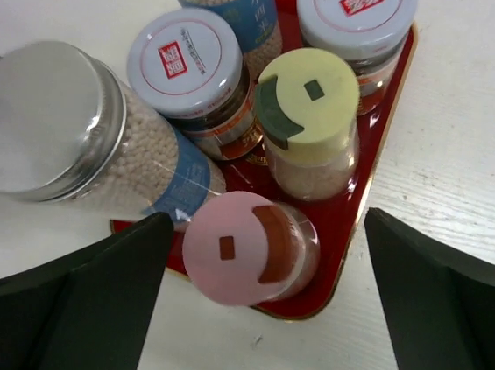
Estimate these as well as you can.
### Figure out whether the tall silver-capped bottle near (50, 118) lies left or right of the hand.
left

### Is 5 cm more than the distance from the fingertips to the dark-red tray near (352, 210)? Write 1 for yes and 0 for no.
0

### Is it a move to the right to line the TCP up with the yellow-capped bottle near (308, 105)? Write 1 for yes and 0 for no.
1

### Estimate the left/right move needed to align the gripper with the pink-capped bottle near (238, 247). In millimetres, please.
left 11

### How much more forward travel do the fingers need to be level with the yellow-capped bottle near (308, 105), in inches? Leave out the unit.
1.5

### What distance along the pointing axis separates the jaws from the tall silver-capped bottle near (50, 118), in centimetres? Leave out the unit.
0.7

